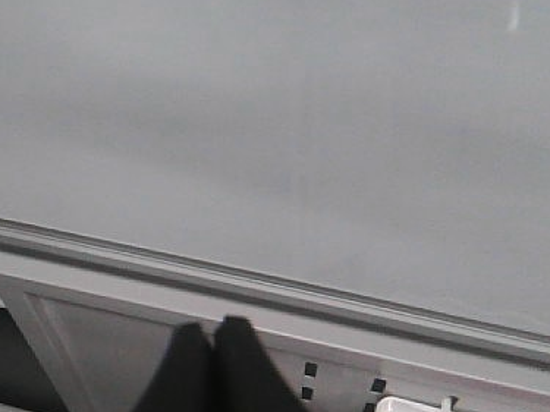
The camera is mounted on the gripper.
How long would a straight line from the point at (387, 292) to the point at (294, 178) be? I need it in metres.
0.083 metres
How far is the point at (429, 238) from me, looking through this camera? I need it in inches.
11.1 inches
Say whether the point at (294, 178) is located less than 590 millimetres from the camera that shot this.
yes
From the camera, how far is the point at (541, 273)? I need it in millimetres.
287 millimetres
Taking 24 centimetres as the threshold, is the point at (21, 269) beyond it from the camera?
yes
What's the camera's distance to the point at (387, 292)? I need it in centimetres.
32.3 centimetres
